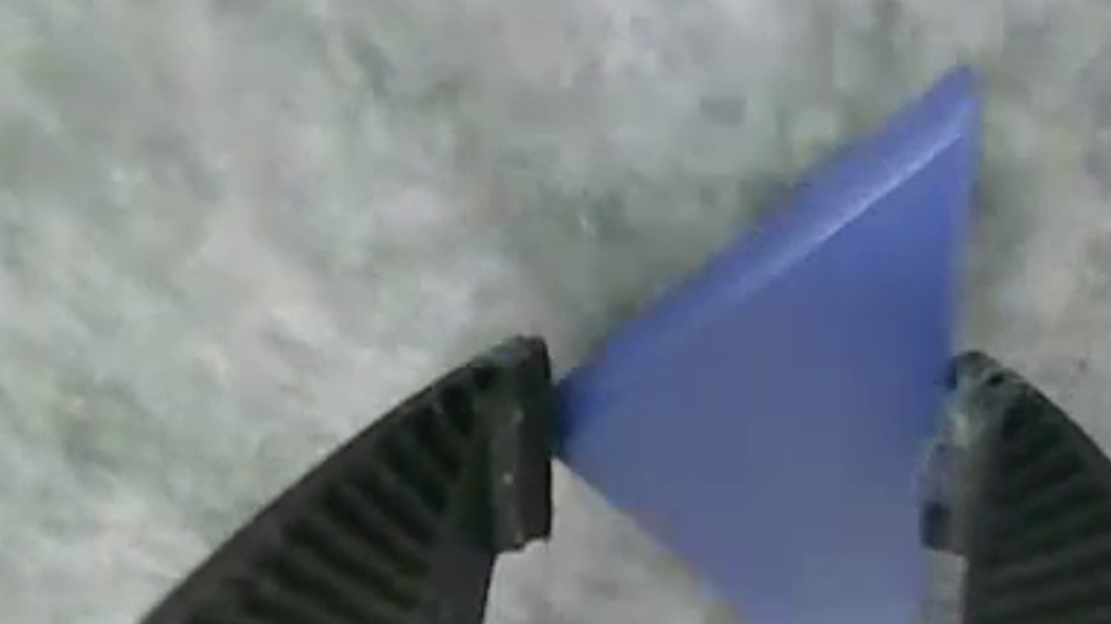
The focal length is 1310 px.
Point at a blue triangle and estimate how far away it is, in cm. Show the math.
Location: (753, 415)
Endpoints: (591, 361), (941, 404)
Size in pixels = sqrt((941 - 591)^2 + (404 - 361)^2) = 353 px
Real size ≈ 3.1 cm
Depth = focal length * real size / size in pixels = 1310 * 3.1 / 353 = 11.5 cm
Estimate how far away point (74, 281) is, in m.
0.120
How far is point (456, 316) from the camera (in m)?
0.123
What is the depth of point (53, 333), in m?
0.123
